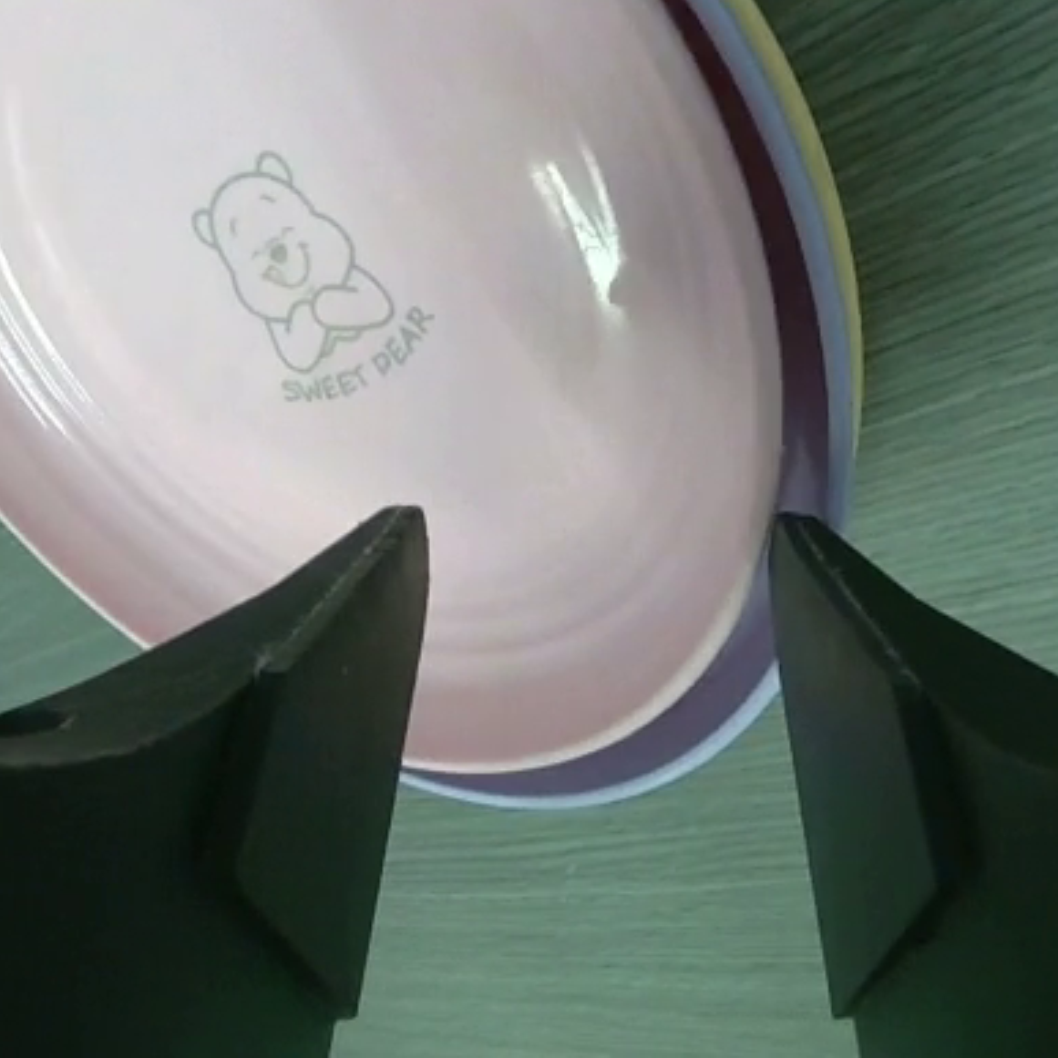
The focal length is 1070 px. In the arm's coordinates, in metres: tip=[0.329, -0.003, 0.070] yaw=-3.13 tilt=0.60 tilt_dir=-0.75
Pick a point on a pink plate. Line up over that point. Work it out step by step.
Pink plate: pixel (261, 157)
Going straight down, the gripper lands at: (657, 460)
Gap right in the image ≈ -0.076 m
Gap up in the image ≈ 0.038 m
Image right, in the arm's axes = (cos(yaw), sin(yaw)) = (cos(-3.13), sin(-3.13)) = (-1.000, -0.012)
Image up, in the arm's axes = (-sin(yaw), cos(yaw)) = (0.012, -1.000)
Move = gap right × image right + gap up × image up = -0.076 × (-1.000, -0.012) + 0.038 × (0.012, -1.000) = (0.076, -0.037) m
Target = tip + move = (0.329, -0.003) + (0.076, -0.037) = (0.405, -0.040) m
Length of the move = √(0.076² + (-0.037)²) = 0.085 m
Already lined up (within 0.02 m)? 0.085 ≥ 0.02, so no
